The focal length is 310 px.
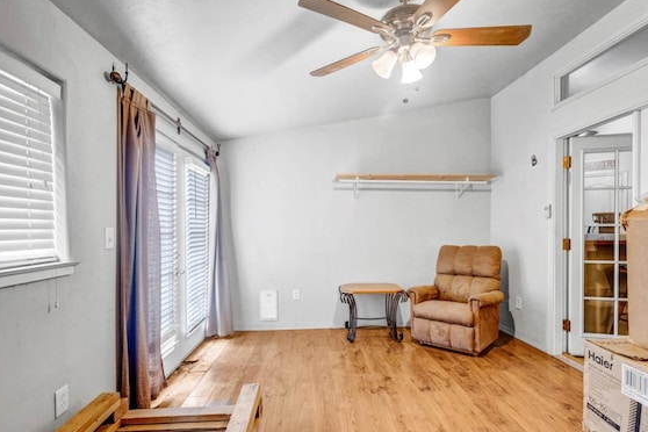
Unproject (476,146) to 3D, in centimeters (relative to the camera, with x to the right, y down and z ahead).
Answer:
(197, -88, 407)

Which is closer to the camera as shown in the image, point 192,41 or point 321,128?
point 192,41

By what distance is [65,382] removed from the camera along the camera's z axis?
4.80 feet

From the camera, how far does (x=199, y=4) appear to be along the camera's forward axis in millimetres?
1645

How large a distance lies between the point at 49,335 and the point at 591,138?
418 cm

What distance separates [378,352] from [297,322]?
3.80 ft

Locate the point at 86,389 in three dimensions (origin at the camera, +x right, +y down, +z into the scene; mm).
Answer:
(-1236, 906, 1593)

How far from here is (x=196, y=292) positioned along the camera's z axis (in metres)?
3.30

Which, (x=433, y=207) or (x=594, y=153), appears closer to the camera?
(x=594, y=153)

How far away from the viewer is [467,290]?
11.3 ft

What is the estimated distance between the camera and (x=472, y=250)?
361 cm

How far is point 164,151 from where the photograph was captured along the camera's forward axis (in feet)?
8.81

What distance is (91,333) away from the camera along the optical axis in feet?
5.40

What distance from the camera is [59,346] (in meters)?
1.44

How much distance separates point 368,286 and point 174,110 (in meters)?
2.68

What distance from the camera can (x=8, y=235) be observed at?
4.10 ft

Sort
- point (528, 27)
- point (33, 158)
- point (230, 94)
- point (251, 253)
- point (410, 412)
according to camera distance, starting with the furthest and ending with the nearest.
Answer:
1. point (251, 253)
2. point (230, 94)
3. point (410, 412)
4. point (528, 27)
5. point (33, 158)

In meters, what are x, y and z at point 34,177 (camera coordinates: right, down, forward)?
(-1.28, -0.17, 1.38)

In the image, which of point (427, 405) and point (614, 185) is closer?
point (427, 405)

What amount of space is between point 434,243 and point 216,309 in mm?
2802

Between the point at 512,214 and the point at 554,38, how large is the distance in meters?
1.76

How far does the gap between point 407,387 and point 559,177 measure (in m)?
2.42

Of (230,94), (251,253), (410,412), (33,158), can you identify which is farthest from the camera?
(251,253)
